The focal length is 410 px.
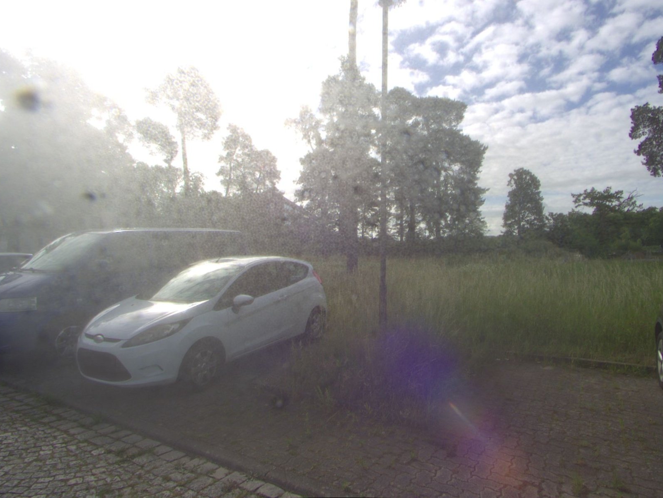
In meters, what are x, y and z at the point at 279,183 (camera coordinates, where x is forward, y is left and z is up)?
(63.35, 8.12, 9.76)

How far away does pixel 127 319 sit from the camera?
463 centimetres

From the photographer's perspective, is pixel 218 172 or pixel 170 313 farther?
pixel 218 172

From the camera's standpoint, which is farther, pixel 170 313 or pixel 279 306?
pixel 279 306

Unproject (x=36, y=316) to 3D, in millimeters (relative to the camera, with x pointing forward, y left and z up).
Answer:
(5500, 3937, -871)

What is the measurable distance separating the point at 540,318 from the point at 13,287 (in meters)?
7.73

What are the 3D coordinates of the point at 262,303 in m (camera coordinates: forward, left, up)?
(5.65, 0.95, -0.72)

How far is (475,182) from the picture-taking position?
1863 inches

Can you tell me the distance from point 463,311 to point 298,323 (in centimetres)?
254

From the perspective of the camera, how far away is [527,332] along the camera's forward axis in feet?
21.4

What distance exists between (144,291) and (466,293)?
5.07m

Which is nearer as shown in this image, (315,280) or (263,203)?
(315,280)

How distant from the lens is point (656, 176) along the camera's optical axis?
37161 mm

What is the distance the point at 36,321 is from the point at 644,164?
47.8 metres

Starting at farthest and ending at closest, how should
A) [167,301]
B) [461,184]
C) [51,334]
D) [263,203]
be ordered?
[263,203] > [461,184] > [51,334] > [167,301]

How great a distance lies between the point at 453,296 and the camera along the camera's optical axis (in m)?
5.81

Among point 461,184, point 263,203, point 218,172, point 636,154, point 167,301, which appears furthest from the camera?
point 218,172

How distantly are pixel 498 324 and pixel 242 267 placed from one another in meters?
4.36

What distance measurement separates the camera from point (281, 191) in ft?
207

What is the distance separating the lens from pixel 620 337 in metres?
5.85

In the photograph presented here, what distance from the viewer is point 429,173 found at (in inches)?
2016

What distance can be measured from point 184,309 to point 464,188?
149 ft

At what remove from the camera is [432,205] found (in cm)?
5487
